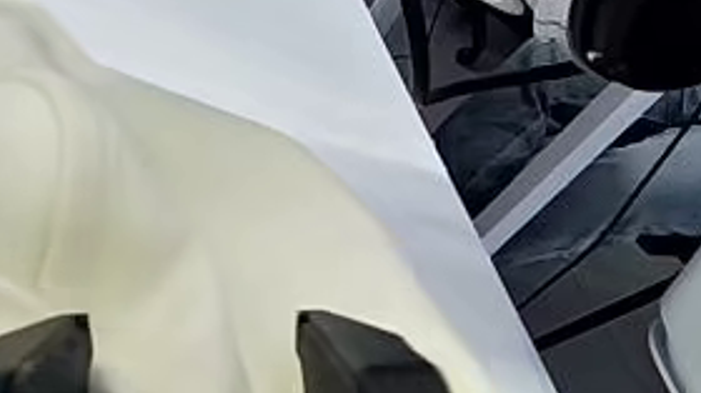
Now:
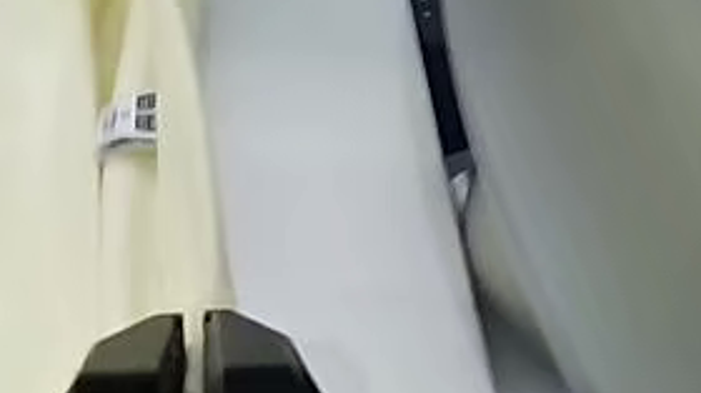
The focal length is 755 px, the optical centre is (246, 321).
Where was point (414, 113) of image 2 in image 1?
out of view
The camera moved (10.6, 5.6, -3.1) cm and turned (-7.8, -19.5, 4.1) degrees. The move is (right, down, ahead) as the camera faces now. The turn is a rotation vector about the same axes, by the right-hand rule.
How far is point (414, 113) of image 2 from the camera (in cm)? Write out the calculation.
In image 1: out of view, so can't triangulate
Estimated depth ≈ 20.1 cm
